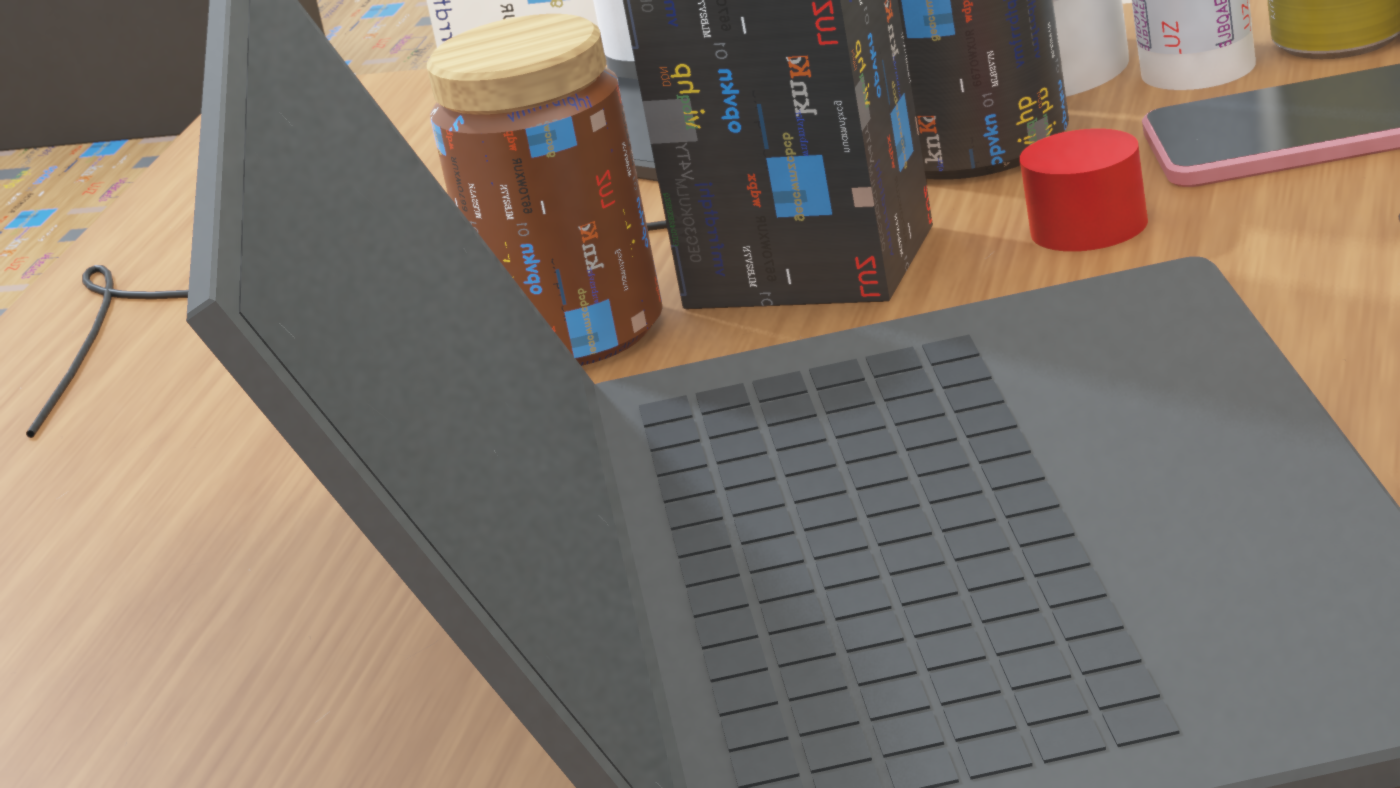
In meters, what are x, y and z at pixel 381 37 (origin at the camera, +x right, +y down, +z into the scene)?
(-0.408, -0.457, 4.001)

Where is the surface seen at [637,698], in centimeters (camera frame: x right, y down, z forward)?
(-1.6, 7.9, 81.3)

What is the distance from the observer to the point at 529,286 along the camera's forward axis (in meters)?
1.072

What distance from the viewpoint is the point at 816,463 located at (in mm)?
959

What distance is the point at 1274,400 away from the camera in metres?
0.945

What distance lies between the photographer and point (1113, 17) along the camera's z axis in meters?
1.250

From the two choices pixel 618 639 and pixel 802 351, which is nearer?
pixel 618 639

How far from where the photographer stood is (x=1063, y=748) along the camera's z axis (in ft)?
2.584

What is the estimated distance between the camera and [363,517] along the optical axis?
70.3 centimetres

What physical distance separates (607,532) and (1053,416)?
14.9 cm

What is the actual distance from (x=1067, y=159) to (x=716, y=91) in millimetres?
129

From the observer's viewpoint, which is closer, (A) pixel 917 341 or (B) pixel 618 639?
(B) pixel 618 639

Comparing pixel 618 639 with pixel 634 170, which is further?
pixel 634 170

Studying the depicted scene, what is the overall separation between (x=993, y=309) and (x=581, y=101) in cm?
15.5

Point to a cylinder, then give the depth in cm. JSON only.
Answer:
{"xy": [1084, 189], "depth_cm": 109.3}

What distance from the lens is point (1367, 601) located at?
828mm

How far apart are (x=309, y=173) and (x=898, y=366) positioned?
0.246m

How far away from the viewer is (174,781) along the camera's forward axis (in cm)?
87.8
